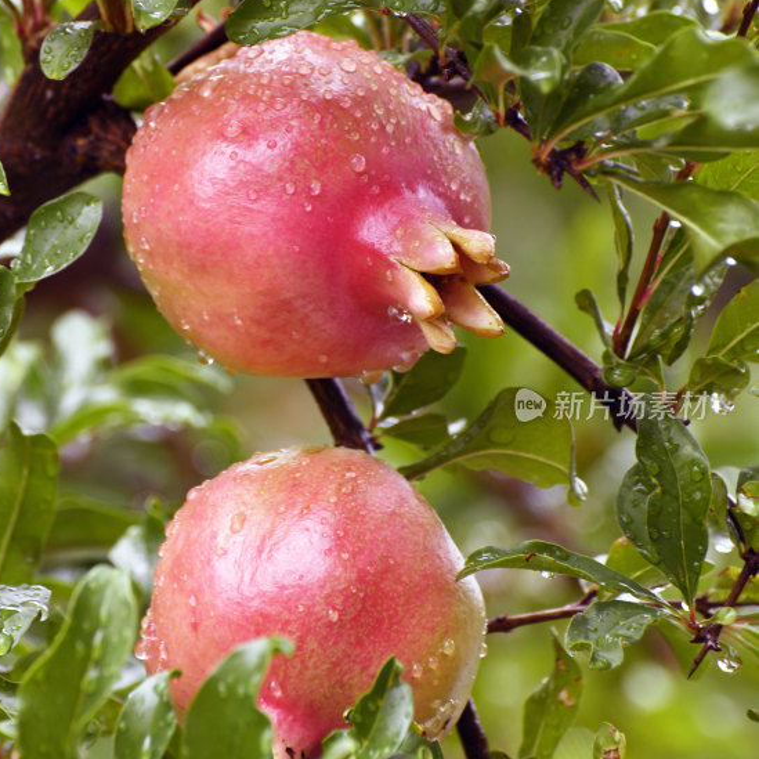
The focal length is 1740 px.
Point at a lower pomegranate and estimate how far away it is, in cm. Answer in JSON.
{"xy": [315, 592], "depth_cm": 42.7}
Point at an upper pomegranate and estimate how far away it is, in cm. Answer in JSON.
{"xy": [311, 212], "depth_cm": 43.8}
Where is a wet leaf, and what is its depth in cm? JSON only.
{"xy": [141, 743], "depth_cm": 38.1}
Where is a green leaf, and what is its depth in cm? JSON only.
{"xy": [73, 697], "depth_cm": 37.0}
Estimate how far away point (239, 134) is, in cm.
44.6
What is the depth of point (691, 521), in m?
0.441
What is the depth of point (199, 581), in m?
0.437
